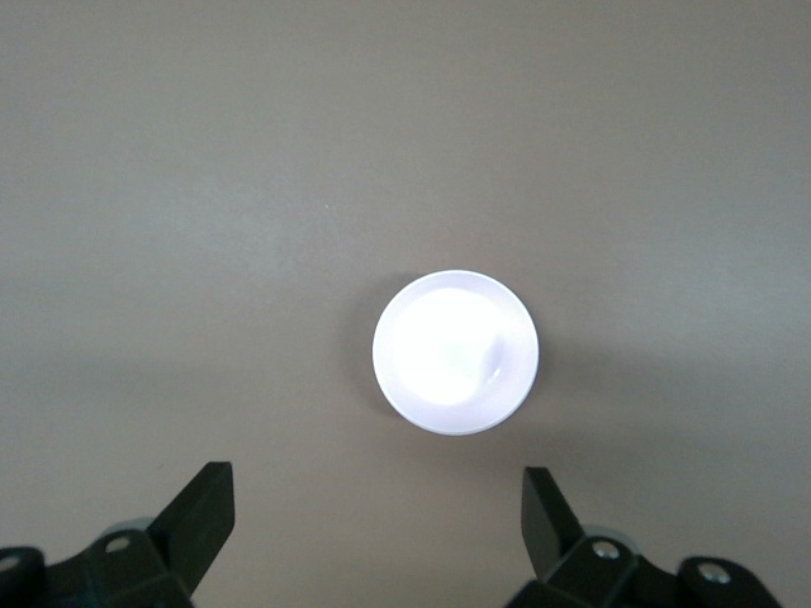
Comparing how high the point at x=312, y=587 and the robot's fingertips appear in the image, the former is lower.
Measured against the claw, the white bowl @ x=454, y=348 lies right.
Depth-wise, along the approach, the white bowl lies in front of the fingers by 229mm.
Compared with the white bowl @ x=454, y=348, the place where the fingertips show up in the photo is lower.
